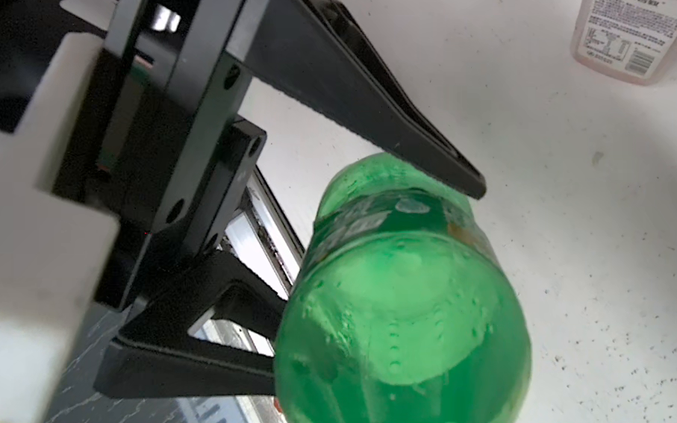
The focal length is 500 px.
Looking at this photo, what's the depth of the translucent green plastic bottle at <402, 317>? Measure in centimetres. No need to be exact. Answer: 10 centimeters
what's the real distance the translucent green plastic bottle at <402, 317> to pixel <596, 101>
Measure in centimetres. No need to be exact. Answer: 31 centimeters
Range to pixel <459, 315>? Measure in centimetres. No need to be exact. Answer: 10 centimeters
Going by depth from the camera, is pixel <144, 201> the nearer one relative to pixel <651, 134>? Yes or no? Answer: Yes
